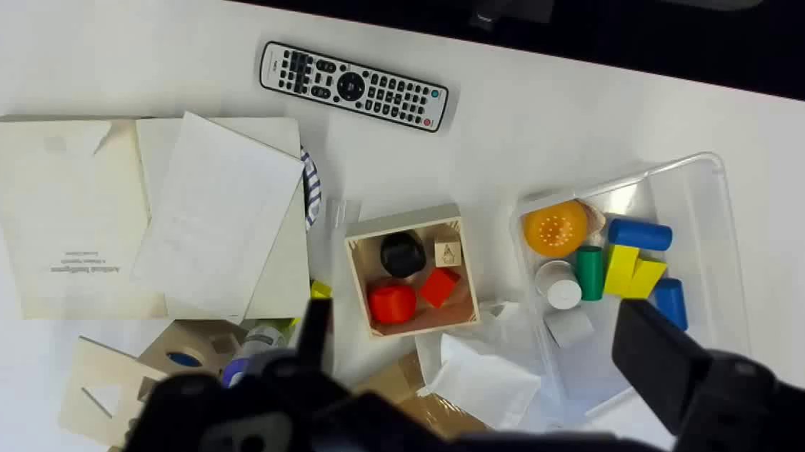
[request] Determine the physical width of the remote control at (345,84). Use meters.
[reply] 0.048
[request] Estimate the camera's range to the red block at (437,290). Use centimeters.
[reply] 63.0
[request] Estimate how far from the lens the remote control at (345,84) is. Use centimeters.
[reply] 57.0
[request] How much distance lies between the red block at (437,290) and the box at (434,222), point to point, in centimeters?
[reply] 9.0
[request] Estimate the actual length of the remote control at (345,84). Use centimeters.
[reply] 20.5
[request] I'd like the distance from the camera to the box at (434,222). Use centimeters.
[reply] 58.8
